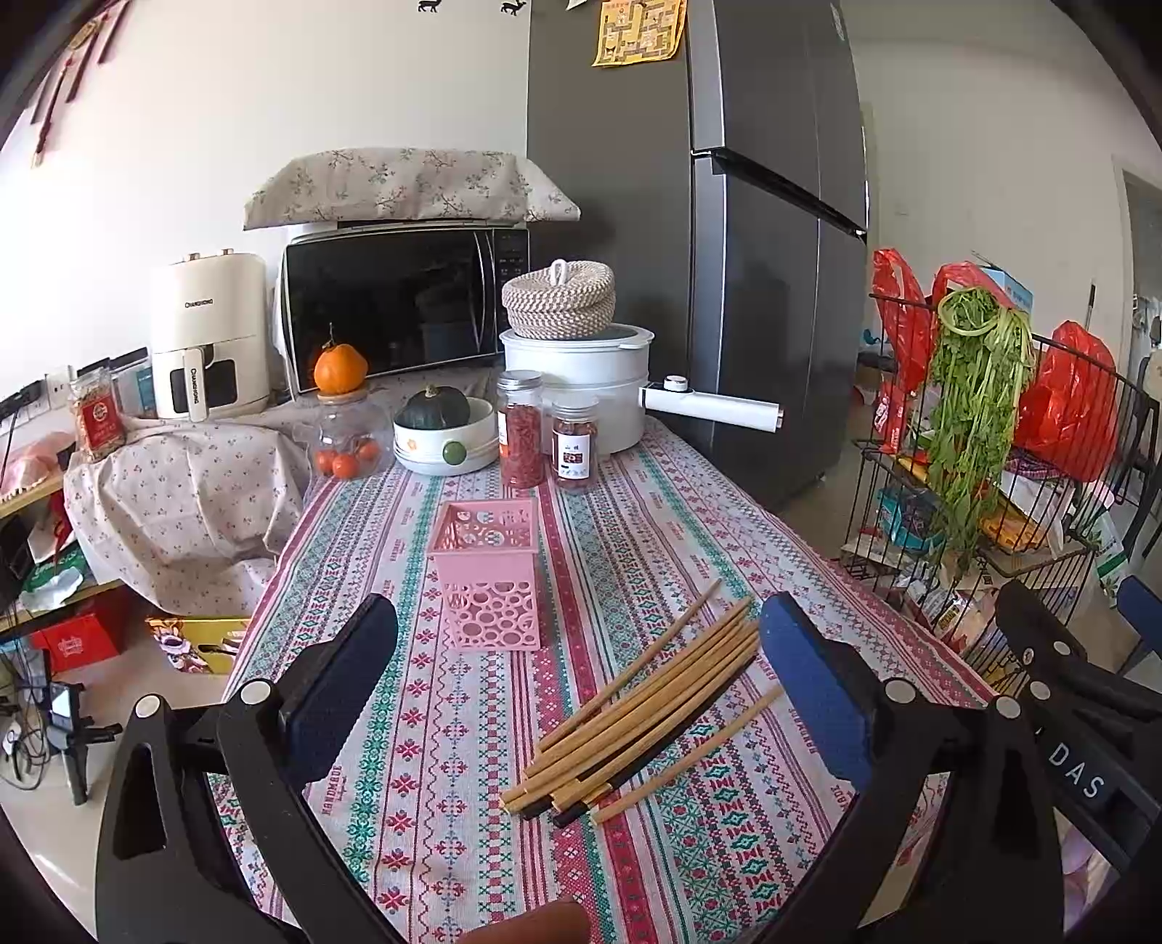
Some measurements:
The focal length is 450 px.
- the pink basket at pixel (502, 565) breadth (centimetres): 6.8
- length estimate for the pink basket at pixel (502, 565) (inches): 4.6
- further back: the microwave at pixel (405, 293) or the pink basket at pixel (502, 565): microwave
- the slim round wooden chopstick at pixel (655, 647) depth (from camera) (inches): 12.9
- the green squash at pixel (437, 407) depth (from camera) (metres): 0.599
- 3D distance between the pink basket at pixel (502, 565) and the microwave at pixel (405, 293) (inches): 22.4
